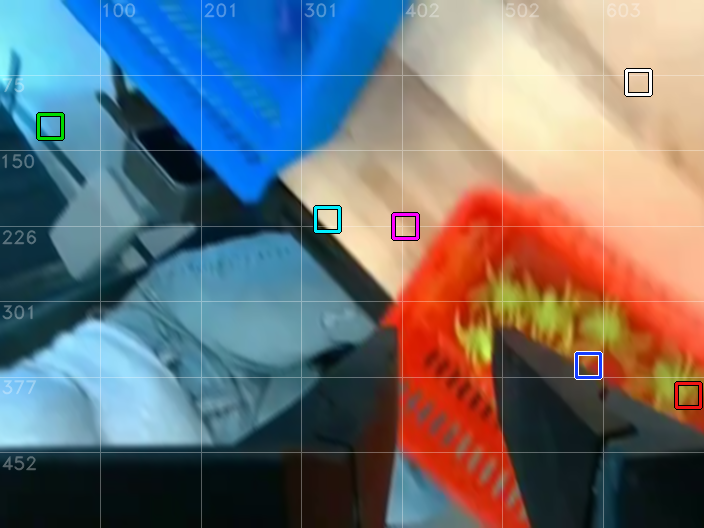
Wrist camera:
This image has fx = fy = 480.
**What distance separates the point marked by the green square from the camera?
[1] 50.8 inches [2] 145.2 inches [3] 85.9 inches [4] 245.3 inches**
[3]

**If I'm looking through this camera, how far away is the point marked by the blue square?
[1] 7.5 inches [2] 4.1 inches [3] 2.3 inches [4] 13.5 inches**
[1]

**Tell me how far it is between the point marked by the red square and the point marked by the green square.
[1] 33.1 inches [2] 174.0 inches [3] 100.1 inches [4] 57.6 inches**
[3]

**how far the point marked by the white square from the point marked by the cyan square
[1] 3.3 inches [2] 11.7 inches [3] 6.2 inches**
[3]

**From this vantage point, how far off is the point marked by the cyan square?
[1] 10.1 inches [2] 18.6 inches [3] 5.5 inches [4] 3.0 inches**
[1]

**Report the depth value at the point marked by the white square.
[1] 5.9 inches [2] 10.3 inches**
[1]

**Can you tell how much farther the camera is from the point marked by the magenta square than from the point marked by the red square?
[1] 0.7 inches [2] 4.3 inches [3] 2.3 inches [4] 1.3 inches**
[3]

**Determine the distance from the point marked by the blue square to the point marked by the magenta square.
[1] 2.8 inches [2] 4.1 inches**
[2]

